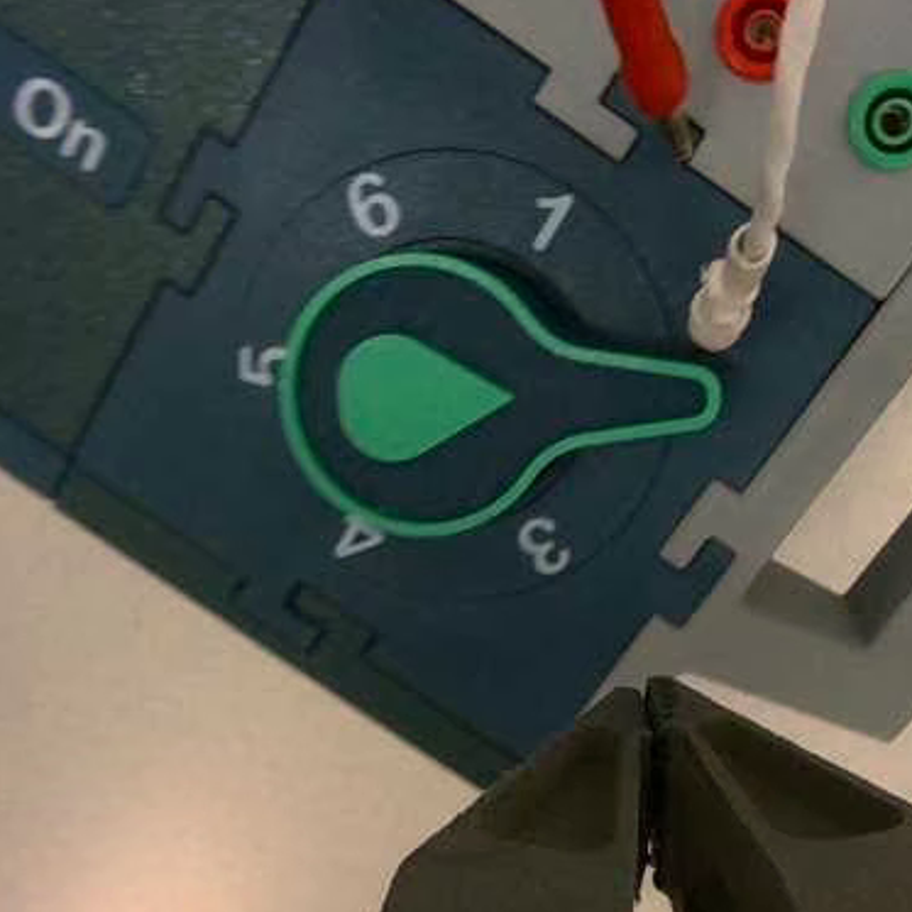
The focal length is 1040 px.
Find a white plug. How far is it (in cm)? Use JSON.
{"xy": [729, 292], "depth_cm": 14.4}
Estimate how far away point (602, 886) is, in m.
0.080
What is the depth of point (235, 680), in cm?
28.7
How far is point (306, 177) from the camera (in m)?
0.165
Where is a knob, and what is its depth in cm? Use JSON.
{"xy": [438, 399], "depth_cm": 15.1}
